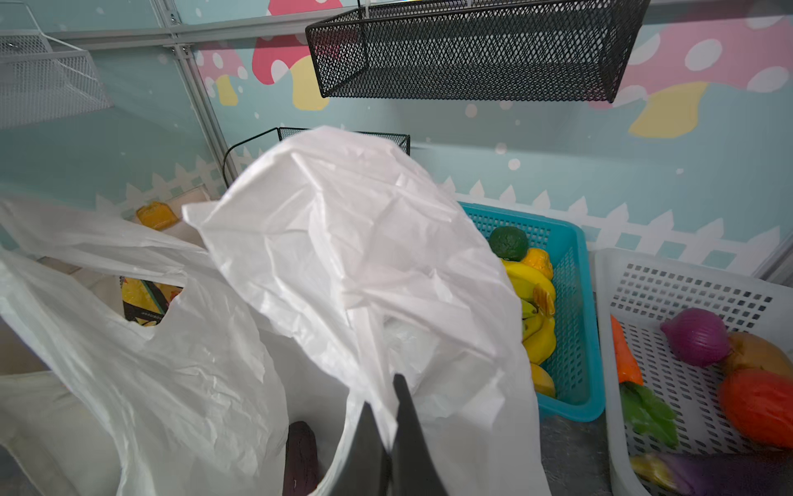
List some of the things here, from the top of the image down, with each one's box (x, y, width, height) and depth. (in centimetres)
1. teal plastic basket: [461, 203, 144, 219], 33.1 cm
2. green avocado: [489, 226, 40, 36], 49.6 cm
3. white plastic basket: [595, 249, 198, 247], 44.8 cm
4. yellow banana: [502, 260, 54, 57], 43.7 cm
5. purple onion: [661, 308, 70, 59], 37.5 cm
6. yellow banana: [522, 314, 23, 26], 39.9 cm
7. orange carrot: [611, 315, 32, 70], 36.2 cm
8. yellow banana: [523, 317, 33, 48], 38.4 cm
9. yellow banana: [531, 363, 25, 35], 33.8 cm
10. green leafy vegetable: [620, 382, 59, 66], 33.6 cm

